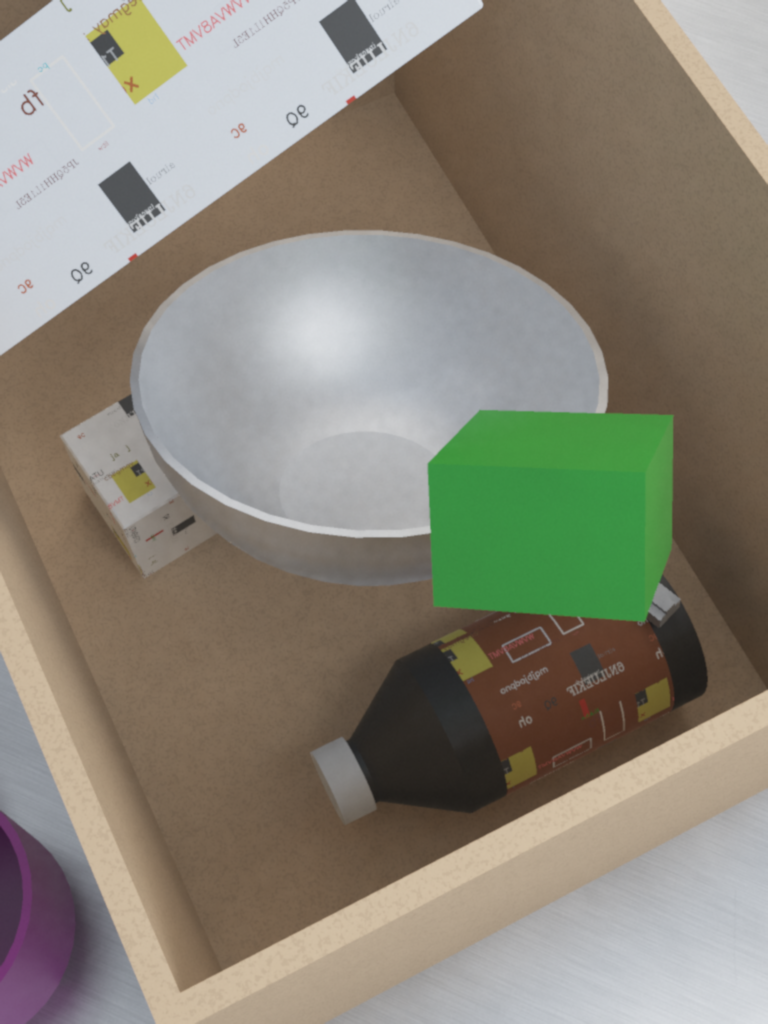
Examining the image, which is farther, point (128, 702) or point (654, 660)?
point (128, 702)

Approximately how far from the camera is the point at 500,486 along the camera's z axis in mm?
378

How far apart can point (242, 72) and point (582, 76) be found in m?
0.147

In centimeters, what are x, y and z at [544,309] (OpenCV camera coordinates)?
(6.0, -7.6, 53.3)

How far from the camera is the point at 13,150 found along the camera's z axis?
16.24 inches

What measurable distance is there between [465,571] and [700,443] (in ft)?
0.606

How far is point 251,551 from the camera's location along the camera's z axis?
46.8cm

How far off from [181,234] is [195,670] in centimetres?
21.2

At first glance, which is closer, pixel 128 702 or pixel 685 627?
pixel 685 627

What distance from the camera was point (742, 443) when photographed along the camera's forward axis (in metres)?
0.507

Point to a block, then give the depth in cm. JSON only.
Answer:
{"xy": [552, 513], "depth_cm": 37.6}

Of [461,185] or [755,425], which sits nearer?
[755,425]

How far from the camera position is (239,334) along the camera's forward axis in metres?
0.551

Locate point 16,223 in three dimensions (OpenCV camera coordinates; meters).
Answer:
(-0.109, -0.085, 0.419)

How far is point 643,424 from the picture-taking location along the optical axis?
408mm

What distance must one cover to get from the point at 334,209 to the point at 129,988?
0.358 metres

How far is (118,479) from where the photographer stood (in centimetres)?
55.5

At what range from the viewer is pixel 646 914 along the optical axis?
55.0cm
